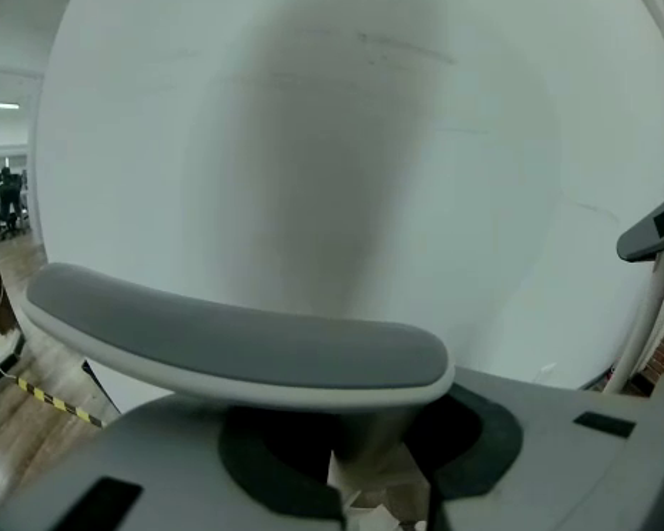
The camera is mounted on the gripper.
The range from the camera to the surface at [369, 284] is 31cm.
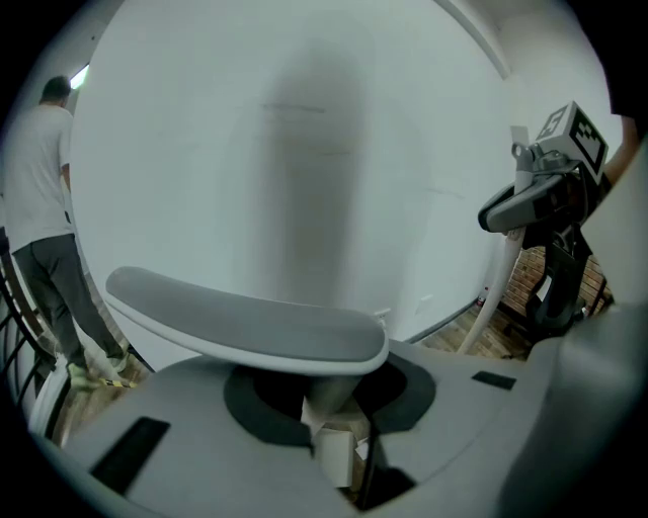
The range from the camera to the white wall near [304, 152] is 29cm.
